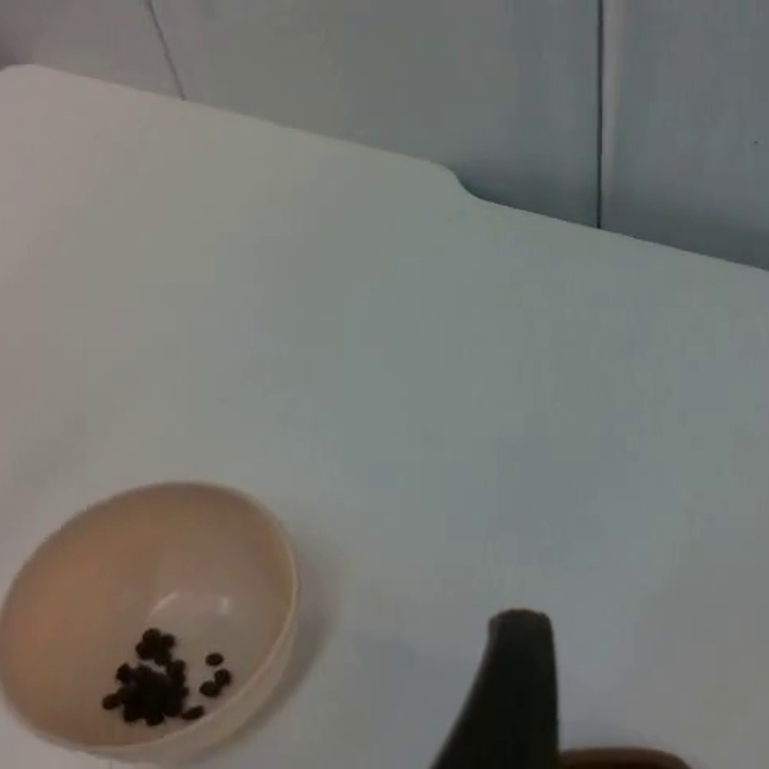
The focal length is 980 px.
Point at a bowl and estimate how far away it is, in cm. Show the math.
Location: (143, 617)
Edges: (4, 602), (292, 638)
Apparent span = √((292 − 4)² + (638 − 602)²) = 290 px
Real span ≈ 14.5 cm
Distance = focal length × real span ÷ apparent span = 980 × 14.5 ÷ 290 = 49.0 cm
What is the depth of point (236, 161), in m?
0.82
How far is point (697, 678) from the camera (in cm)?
49.2
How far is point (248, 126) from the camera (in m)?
0.86
